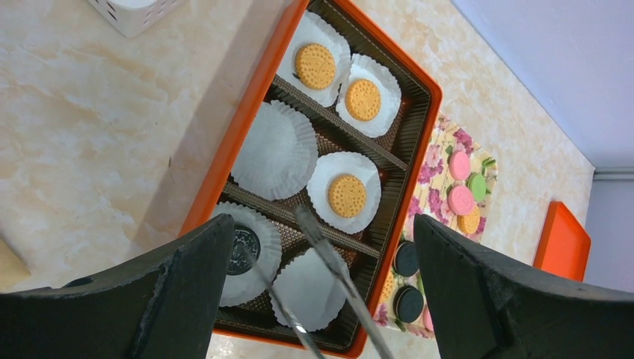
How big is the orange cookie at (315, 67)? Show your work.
True span ≈ 4.8 cm
Endpoints: (315, 43), (315, 89)
Span in pixels = 89 − 43 = 46 px
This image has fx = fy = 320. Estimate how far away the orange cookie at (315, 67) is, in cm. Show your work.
Distance = focal length × true span / span in pixels = 320 × 4.8 / 46 = 33.4 cm
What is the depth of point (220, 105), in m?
0.30
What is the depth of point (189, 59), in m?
0.29
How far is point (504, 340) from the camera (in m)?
0.07
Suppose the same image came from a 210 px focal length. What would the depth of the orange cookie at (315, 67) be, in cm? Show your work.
Distance = focal length × true span / span in pixels = 210 × 4.8 / 46 = 21.9 cm
